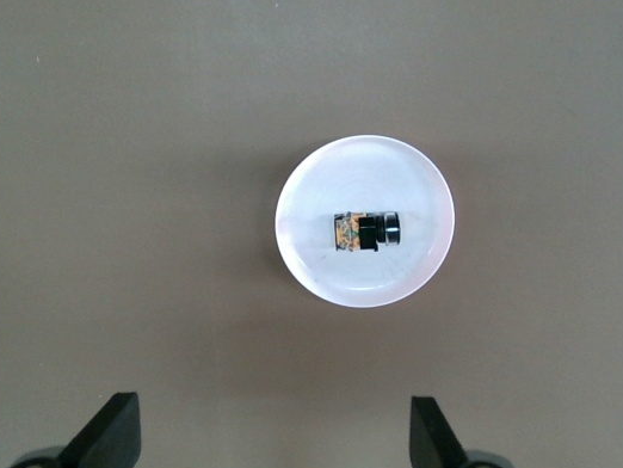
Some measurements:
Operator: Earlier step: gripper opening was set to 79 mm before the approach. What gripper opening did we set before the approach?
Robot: The gripper opening was set to 79 mm.
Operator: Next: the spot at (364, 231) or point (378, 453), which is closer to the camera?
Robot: spot at (364, 231)
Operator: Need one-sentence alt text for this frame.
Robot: A small black and patterned item sits on a round white dish on a plain grey-brown surface, viewed from above.
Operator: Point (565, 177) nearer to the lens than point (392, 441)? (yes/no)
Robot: yes
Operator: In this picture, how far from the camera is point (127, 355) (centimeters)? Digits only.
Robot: 54.7
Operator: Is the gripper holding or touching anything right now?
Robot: No, the gripper is open and isn't holding or touching anything.
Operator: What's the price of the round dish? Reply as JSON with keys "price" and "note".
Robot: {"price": null, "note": "can't tell the price from a photo"}
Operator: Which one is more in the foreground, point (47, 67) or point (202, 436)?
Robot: point (47, 67)
